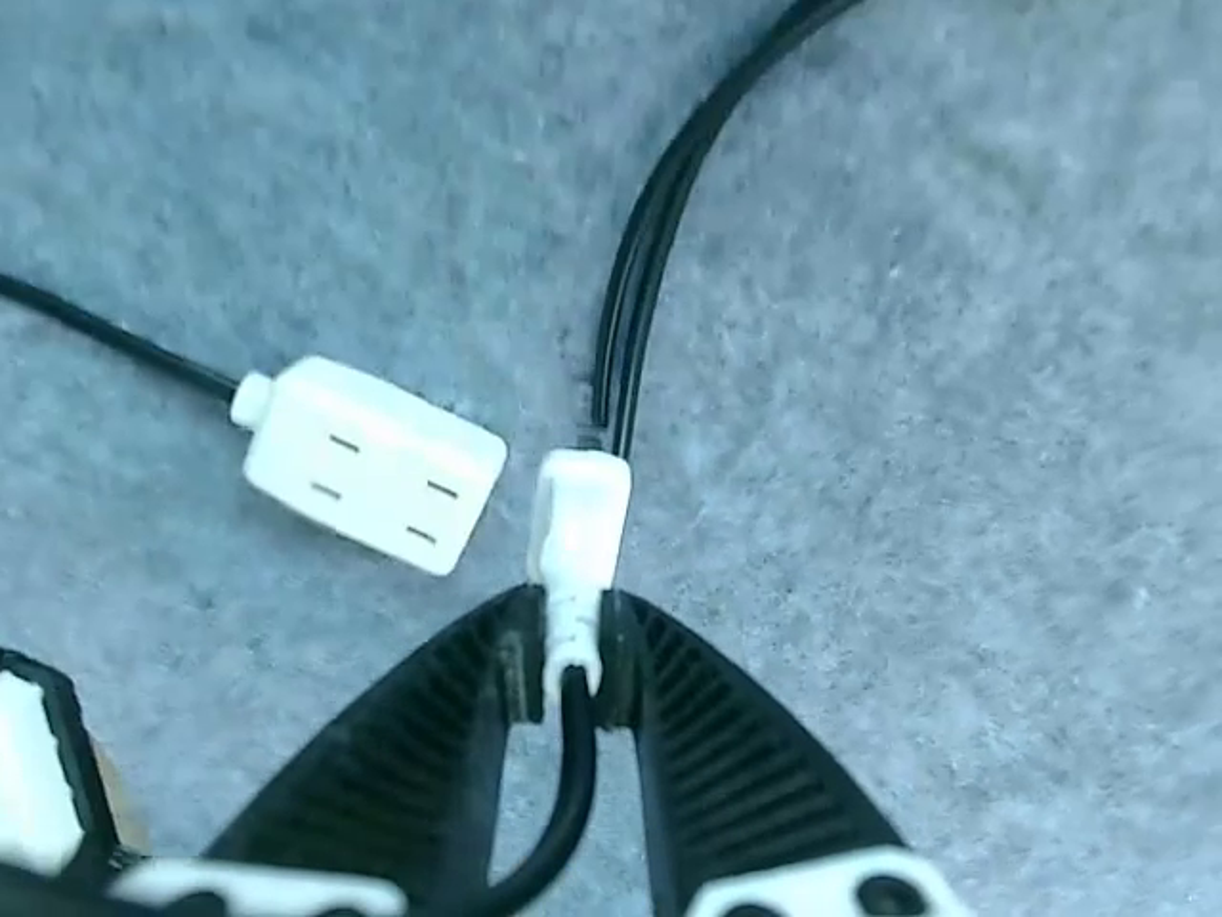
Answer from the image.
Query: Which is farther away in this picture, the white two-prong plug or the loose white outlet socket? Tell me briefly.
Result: The loose white outlet socket is more distant.
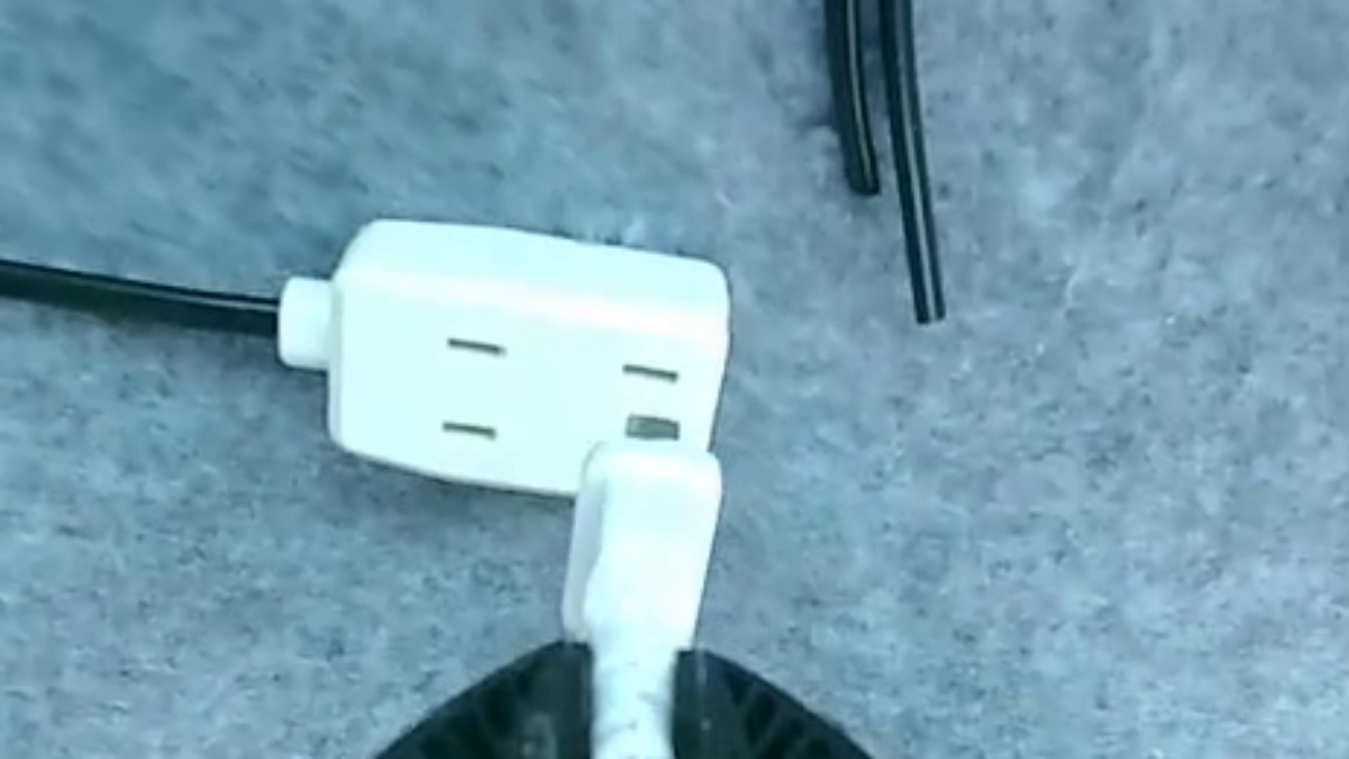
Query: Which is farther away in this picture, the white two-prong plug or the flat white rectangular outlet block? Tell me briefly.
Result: The flat white rectangular outlet block is more distant.
